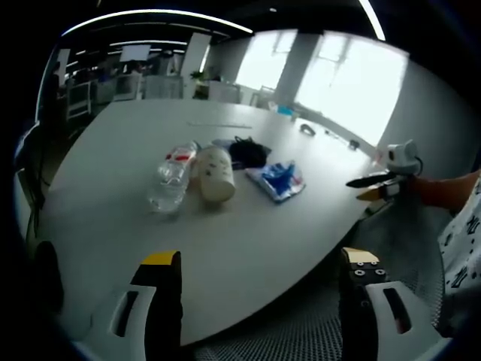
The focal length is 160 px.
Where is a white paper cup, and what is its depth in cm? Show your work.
Position in the image: (218, 188)
Opposite edges: (198, 176), (232, 171)
Size in the image = √((232 - 198)² + (176 - 171)²) = 34 px
Actual size ≈ 5.5 cm
Distance from the camera = focal length × actual size / size in the image = 160 × 5.5 / 34 = 25.9 cm
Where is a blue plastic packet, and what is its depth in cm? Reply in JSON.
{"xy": [281, 180], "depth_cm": 35.5}
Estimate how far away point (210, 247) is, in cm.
19.6
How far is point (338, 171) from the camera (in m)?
0.610
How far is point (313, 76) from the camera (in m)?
2.334
